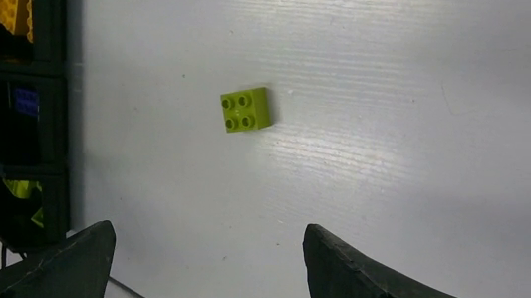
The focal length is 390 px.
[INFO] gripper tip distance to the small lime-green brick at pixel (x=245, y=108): 0.175 meters
